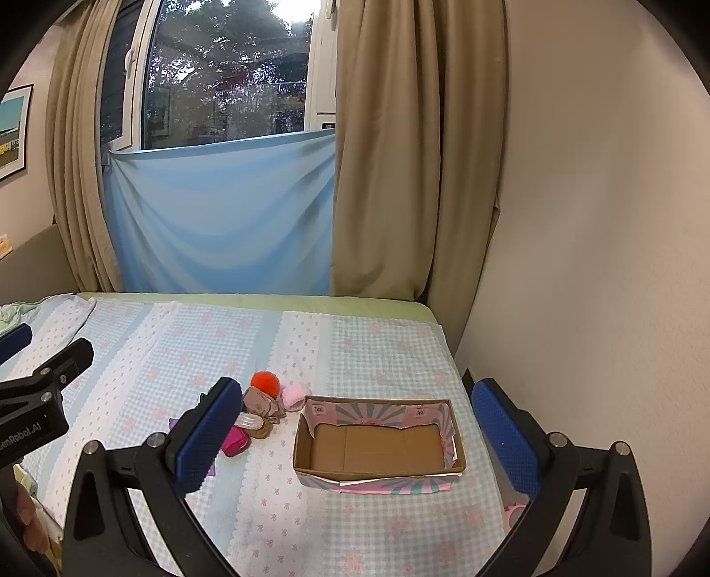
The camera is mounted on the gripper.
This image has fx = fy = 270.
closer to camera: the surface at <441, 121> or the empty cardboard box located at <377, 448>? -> The empty cardboard box located at <377, 448>
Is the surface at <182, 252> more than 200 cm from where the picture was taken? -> No
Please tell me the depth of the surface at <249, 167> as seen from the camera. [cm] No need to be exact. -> 88 cm
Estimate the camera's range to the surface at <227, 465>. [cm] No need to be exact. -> 44 cm
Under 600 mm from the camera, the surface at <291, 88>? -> No
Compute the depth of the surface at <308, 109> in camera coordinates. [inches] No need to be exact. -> 30 in
